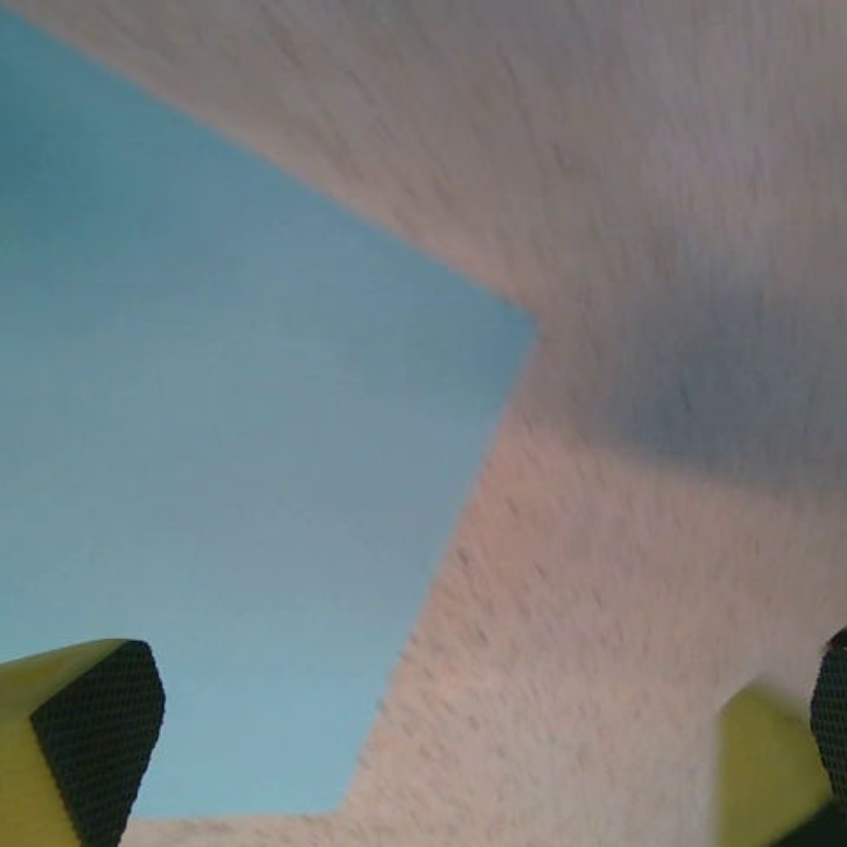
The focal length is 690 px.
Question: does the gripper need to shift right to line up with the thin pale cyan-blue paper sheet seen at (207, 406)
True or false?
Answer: false

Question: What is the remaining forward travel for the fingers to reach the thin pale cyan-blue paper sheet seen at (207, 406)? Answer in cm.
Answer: approximately 10.0 cm

